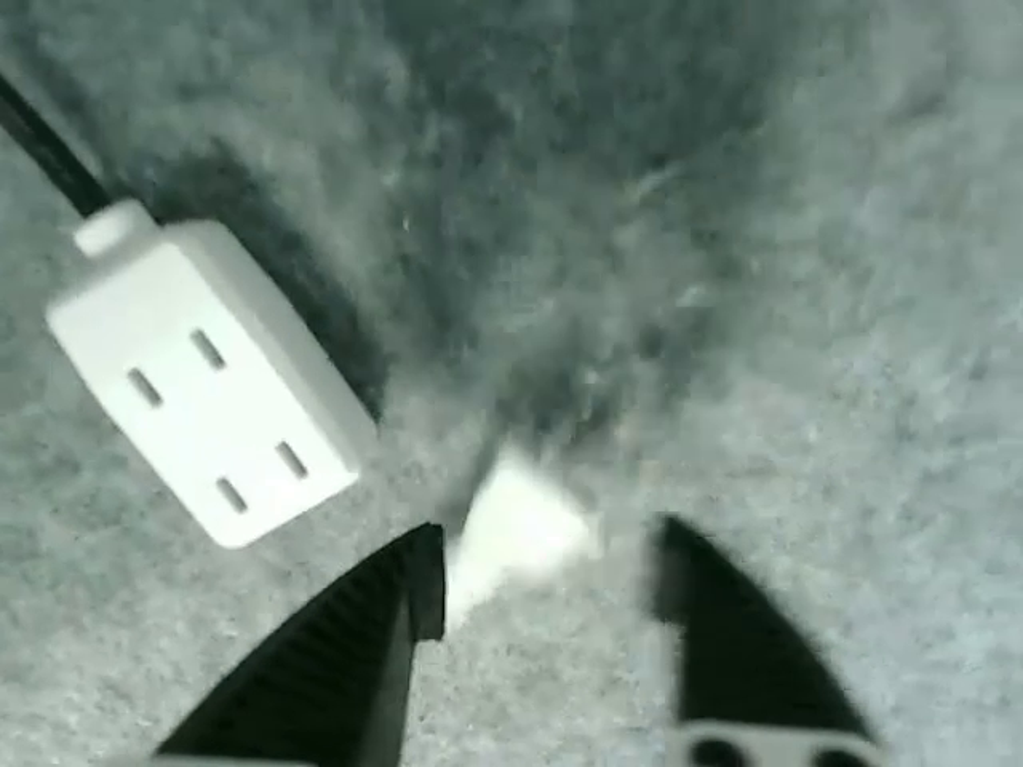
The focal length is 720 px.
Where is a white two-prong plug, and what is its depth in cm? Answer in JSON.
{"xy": [189, 347], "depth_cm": 11.4}
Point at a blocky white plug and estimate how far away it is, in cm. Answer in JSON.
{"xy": [528, 528], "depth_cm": 15.3}
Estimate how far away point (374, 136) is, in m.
0.121
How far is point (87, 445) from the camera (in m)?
0.142
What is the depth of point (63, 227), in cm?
12.5
